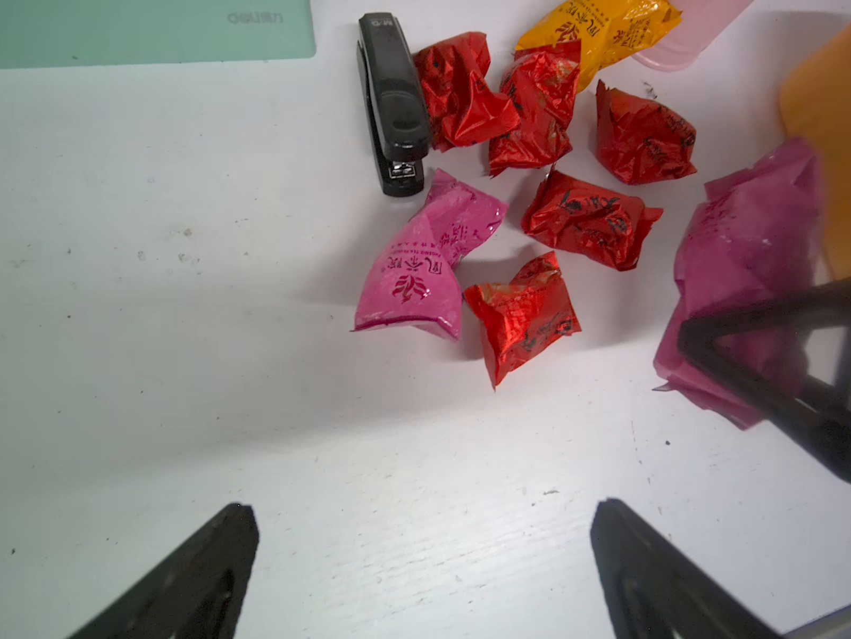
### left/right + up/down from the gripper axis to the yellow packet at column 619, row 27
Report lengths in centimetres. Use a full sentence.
The in-plane displacement from the gripper axis to the yellow packet at column 619, row 27 amounts to 13.4cm right and 14.3cm up.

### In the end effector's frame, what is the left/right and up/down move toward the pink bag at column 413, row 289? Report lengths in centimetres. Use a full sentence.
The alignment correction needed for the pink bag at column 413, row 289 in the gripper's frame is 0.7cm left and 2.1cm up.

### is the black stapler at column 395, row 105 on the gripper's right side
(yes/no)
no

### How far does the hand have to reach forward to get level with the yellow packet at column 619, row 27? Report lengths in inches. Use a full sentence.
Measured along the approach axis, the fingertips are short of the yellow packet at column 619, row 27 by 9.7in.

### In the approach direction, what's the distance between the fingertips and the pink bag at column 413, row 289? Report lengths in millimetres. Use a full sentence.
The along-axis distance from the fingertips to the pink bag at column 413, row 289 works out to 95mm.

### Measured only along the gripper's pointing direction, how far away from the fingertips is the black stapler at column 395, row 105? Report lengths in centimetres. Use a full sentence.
For the fingertips to be even with the black stapler at column 395, row 105, the arm must advance 17.4cm.

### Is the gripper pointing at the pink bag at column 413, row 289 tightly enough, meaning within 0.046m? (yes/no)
yes

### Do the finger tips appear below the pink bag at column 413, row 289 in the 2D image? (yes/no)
Yes.

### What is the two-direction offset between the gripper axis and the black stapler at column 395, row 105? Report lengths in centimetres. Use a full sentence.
The in-plane displacement from the gripper axis to the black stapler at column 395, row 105 amounts to 1.9cm left and 9.6cm up.

